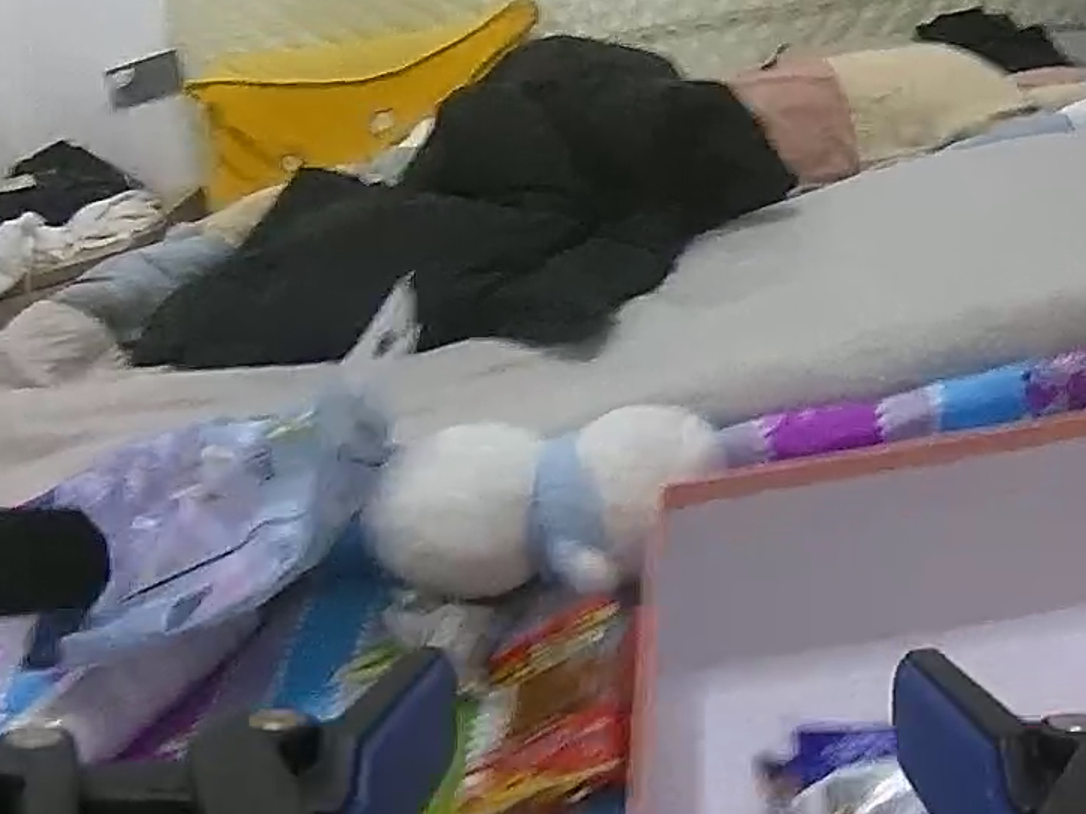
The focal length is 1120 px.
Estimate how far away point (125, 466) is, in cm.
63.7
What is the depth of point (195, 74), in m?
1.946
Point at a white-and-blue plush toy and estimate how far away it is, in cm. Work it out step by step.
Pixel: (477, 510)
Endpoints: (537, 436), (553, 579)
Apparent size = √((553 - 537)² + (579 - 436)²) = 144 px
True size ≈ 8.6 cm
Distance from the camera = focal length · true size / apparent size = 1120 · 8.6 / 144 = 66.9 cm
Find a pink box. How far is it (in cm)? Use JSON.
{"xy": [1070, 556], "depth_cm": 56.0}
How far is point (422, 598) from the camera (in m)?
0.638
